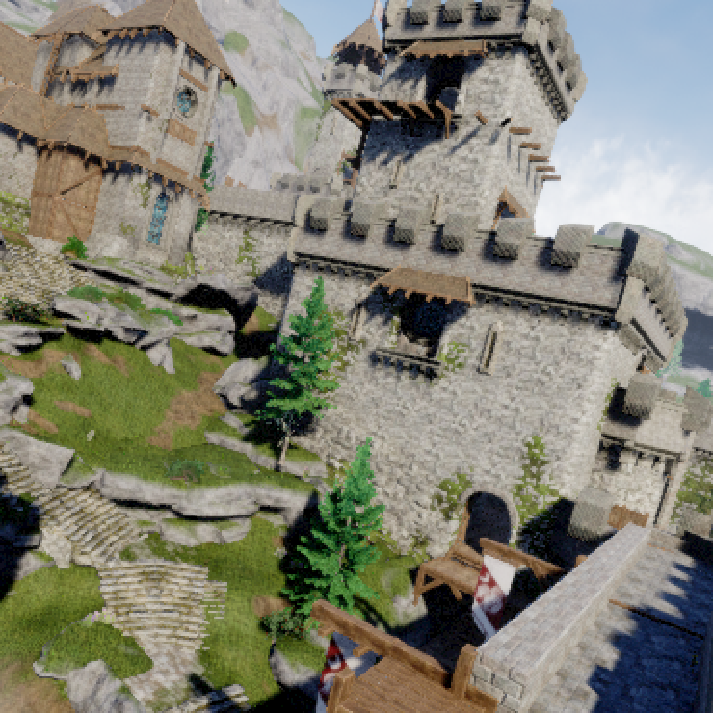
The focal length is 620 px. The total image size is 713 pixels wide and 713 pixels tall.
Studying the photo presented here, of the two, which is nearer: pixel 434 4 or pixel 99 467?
pixel 99 467

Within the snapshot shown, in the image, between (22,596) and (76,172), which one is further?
(76,172)

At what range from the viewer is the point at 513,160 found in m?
41.8

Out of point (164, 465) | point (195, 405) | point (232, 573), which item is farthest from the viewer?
point (195, 405)

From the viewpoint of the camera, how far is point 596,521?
26.8m

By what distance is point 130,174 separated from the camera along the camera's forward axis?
144ft

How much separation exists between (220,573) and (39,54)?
150 feet

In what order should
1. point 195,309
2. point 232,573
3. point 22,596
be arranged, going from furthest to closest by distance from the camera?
point 195,309 → point 232,573 → point 22,596

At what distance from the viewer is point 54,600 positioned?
2274cm

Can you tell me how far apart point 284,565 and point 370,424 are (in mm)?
10146

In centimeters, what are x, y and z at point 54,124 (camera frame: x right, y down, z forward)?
(-2098, -1599, 4462)

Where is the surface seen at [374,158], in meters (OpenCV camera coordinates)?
(1.31, -13.53, 44.01)

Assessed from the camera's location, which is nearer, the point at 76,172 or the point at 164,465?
the point at 164,465

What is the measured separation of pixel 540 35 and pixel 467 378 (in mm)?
22686

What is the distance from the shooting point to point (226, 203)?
61.2 meters

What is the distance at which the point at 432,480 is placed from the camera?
1296 inches

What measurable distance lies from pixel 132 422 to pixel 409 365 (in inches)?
602

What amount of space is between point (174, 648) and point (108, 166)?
3491 cm

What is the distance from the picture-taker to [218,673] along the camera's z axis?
22226 millimetres

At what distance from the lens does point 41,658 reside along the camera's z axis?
1983 cm

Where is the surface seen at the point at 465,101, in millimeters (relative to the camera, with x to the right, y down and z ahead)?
(7015, -16195, 40908)

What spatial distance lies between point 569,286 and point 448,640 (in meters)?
17.6

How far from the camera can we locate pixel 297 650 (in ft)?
77.7
